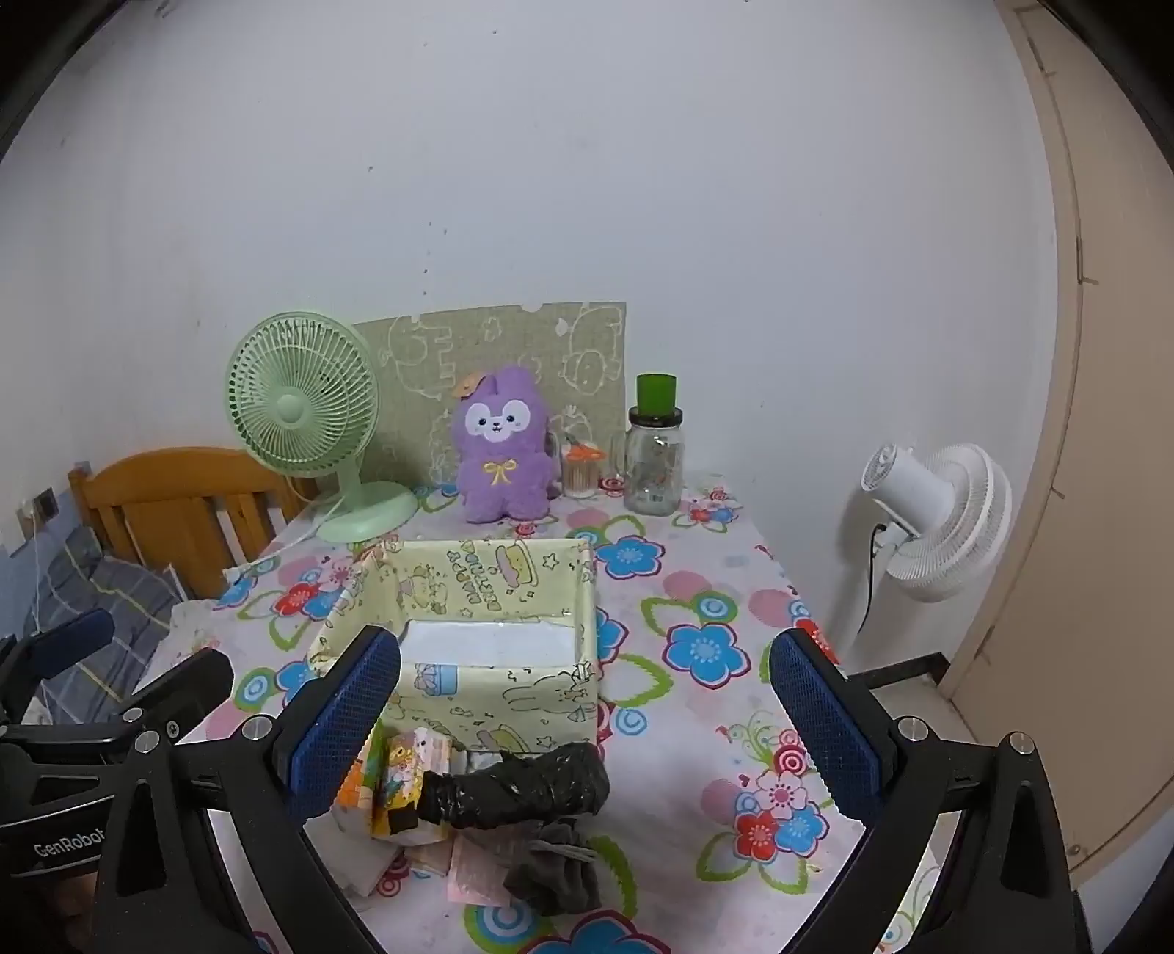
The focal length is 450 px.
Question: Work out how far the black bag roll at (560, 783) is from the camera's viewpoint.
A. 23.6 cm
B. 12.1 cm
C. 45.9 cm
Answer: A

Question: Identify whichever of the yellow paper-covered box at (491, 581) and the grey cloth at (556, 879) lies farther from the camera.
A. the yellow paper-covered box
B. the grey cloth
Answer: A

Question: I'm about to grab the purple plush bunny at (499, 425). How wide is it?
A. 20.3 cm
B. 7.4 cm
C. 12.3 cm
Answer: C

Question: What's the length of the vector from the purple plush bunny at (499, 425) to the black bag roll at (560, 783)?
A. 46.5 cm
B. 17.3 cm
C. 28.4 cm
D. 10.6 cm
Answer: A

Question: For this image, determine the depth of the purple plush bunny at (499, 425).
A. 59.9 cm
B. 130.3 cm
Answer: A

